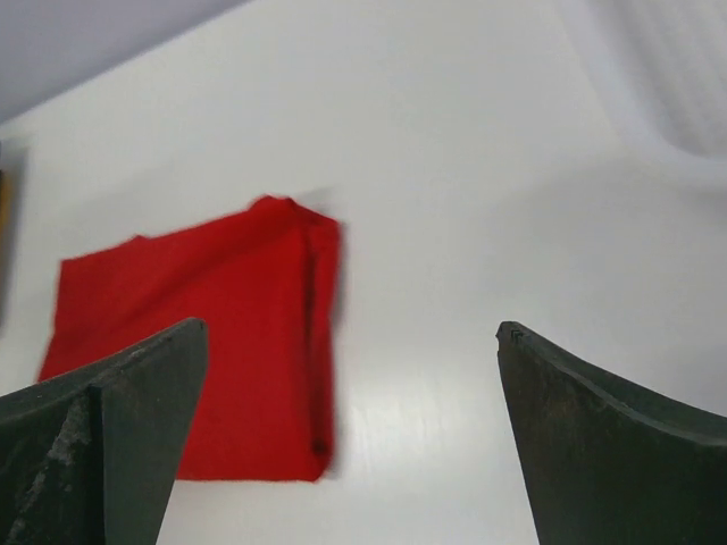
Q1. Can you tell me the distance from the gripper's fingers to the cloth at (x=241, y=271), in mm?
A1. 261mm

